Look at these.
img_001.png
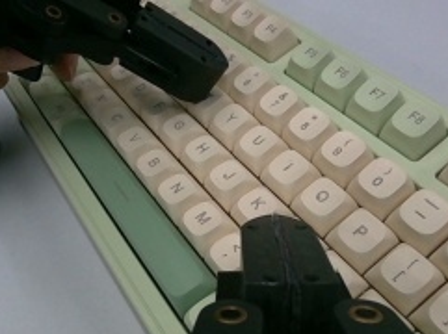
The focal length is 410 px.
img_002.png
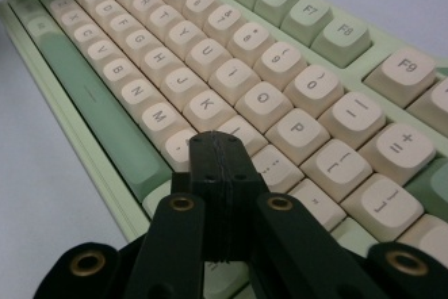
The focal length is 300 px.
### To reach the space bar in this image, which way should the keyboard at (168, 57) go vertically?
Down

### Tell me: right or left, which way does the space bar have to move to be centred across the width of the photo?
Right

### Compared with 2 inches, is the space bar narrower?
Yes

